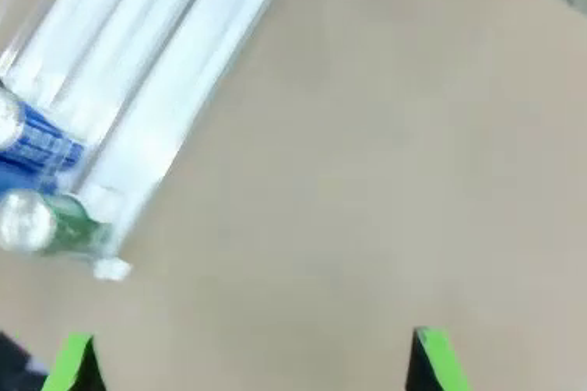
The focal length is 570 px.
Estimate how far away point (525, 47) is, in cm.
52.5
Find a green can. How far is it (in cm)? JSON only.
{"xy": [35, 221], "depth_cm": 41.1}
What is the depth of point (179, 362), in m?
0.521
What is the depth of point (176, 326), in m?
0.526
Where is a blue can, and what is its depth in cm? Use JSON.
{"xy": [7, 128], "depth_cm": 42.5}
